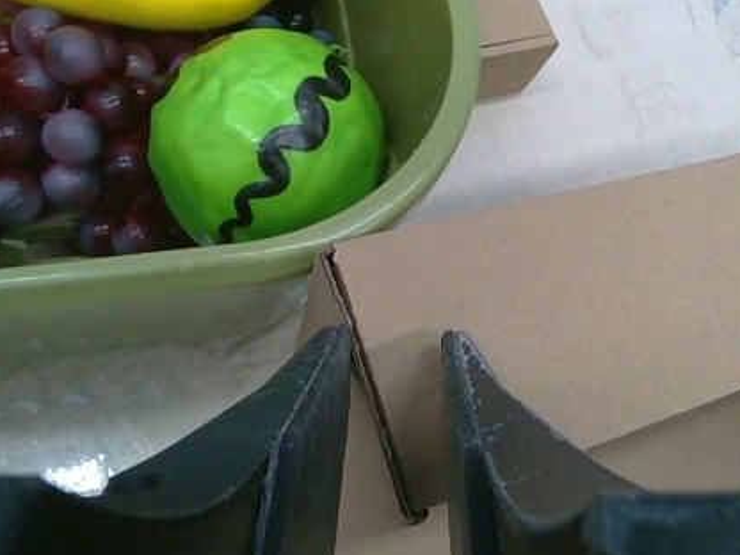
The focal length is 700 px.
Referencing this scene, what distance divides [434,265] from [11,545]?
0.124 m

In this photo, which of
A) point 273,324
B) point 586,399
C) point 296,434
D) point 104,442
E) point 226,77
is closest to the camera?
point 296,434

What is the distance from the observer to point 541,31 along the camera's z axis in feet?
1.124

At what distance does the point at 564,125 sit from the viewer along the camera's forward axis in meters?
0.392

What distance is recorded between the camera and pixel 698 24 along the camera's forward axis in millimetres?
436

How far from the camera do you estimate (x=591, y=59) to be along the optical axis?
0.410 m

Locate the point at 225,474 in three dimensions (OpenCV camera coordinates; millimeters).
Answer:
(-16, 21, 78)

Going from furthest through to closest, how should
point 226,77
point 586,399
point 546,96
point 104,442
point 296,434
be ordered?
point 546,96 > point 104,442 > point 226,77 > point 586,399 > point 296,434

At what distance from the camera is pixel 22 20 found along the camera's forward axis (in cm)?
25.3

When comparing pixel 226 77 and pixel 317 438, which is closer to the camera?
pixel 317 438

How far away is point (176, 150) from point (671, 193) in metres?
0.147

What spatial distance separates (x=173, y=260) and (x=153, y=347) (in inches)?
6.91

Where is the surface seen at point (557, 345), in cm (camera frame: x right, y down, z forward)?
(4.2, 1.5, 15.3)

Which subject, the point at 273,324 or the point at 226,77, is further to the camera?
the point at 273,324

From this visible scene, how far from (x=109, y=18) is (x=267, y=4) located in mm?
62

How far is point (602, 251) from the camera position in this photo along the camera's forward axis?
16.4 cm

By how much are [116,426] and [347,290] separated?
0.638ft

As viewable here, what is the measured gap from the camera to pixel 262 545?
0.076m

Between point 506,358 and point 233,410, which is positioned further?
point 506,358

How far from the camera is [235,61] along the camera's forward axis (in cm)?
21.7

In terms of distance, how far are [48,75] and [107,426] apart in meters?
0.144

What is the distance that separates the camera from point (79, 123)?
24.5cm

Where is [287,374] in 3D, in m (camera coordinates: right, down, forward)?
(-0.013, 0.016, 0.117)
